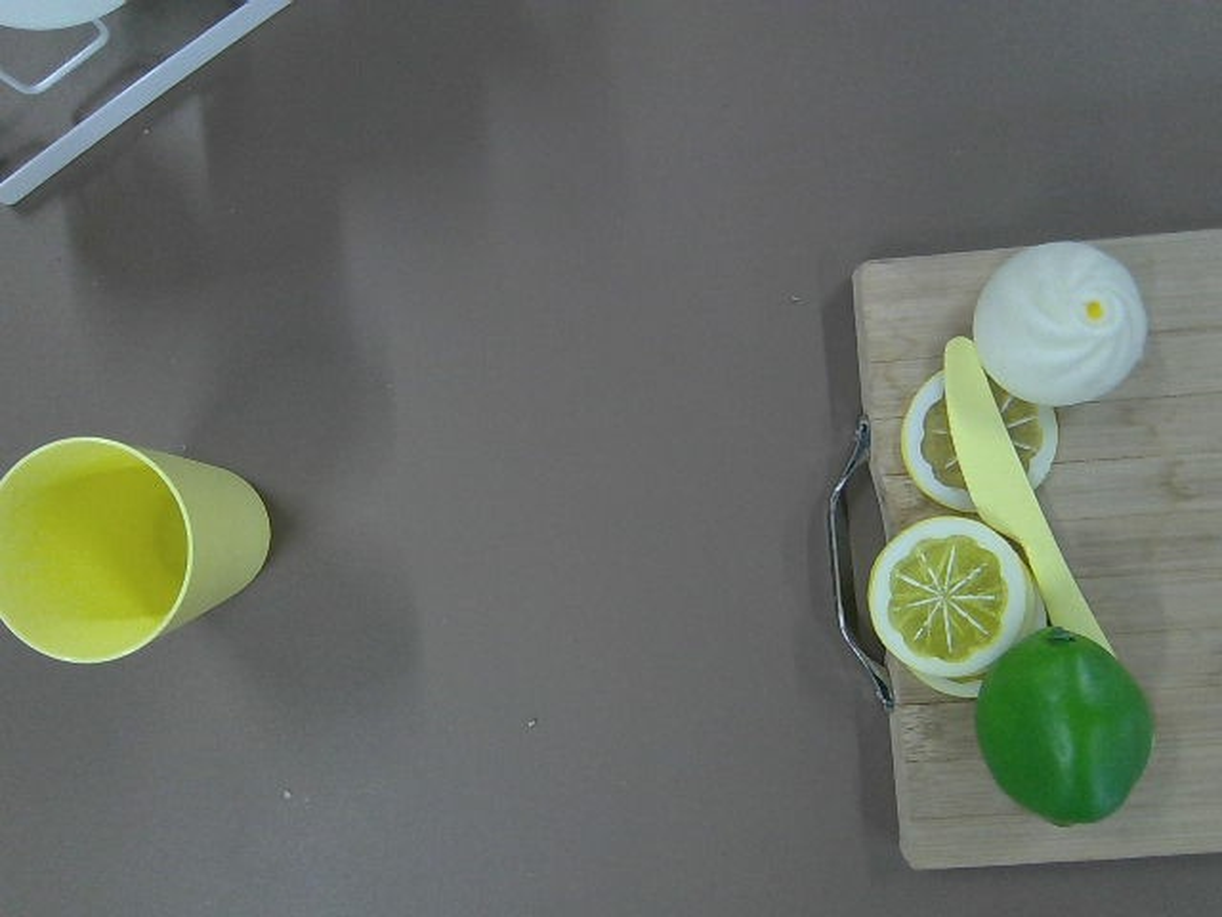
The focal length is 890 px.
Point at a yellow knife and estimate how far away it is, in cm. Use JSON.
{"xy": [995, 476], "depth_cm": 33.6}
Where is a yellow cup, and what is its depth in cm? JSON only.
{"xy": [125, 539], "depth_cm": 36.2}
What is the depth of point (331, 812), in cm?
37.2
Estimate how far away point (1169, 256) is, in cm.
34.5
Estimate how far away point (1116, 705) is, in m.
0.295
